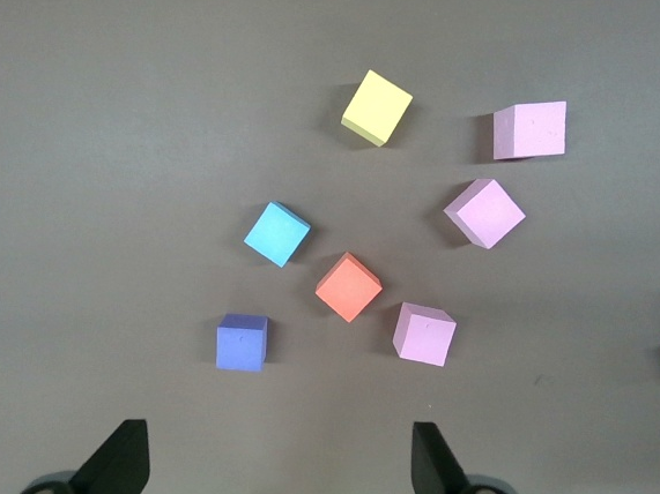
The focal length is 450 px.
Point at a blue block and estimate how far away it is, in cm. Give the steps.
Pixel: (279, 230)
Endpoints: (263, 255), (291, 212)
Span in pixels = √((291 − 263)² + (255 − 212)²) = 51 px
Physical span ≈ 6.5 cm
Depth = focal length × physical span / span in pixels = 450 × 6.5 / 51 = 57.4 cm
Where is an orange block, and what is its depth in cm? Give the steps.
Pixel: (348, 285)
Endpoints: (331, 306), (366, 268)
Span in pixels = √((366 − 331)² + (306 − 268)²) = 52 px
Physical span ≈ 6.6 cm
Depth = focal length × physical span / span in pixels = 450 × 6.6 / 52 = 57.1 cm
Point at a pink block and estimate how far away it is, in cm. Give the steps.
Pixel: (528, 129)
Endpoints: (528, 104), (531, 156)
Span in pixels = √((531 − 528)² + (156 − 104)²) = 52 px
Physical span ≈ 6.0 cm
Depth = focal length × physical span / span in pixels = 450 × 6.0 / 52 = 51.9 cm
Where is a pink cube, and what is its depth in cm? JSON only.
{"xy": [423, 336], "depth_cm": 58.3}
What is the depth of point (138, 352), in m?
0.663
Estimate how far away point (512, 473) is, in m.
0.687
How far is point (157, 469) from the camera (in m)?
0.704
